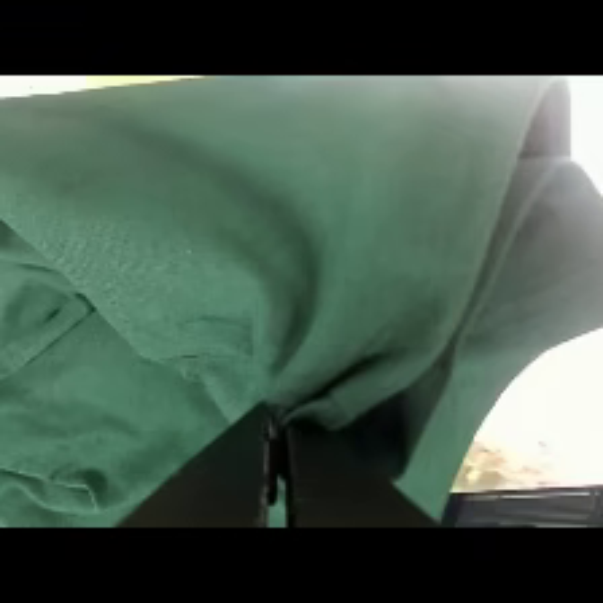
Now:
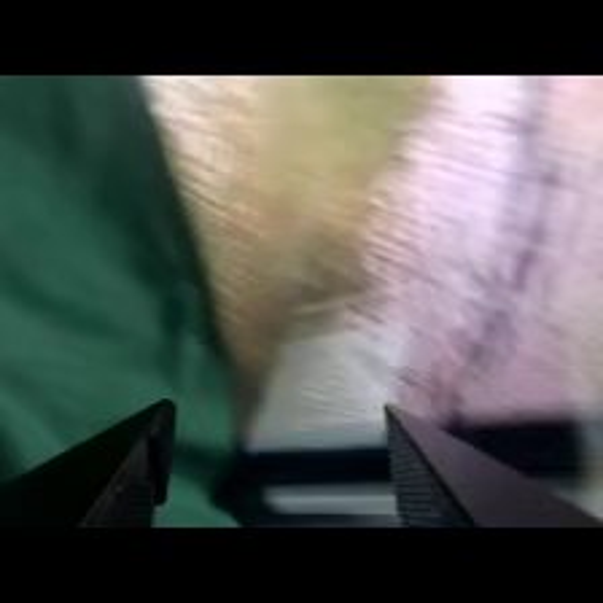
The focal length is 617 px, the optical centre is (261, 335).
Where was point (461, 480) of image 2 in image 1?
on the gripper
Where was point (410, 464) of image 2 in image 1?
on the gripper
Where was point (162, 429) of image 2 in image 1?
on the gripper
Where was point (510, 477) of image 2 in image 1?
on the gripper
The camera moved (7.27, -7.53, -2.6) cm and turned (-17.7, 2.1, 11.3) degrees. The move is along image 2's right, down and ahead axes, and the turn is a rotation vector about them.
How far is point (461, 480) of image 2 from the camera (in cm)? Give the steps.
In image 1: it moves with the camera, so can't triangulate
Estimated depth: about 11.8 cm
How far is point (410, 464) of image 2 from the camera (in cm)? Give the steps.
In image 1: it moves with the camera, so can't triangulate
Estimated depth: about 14.2 cm
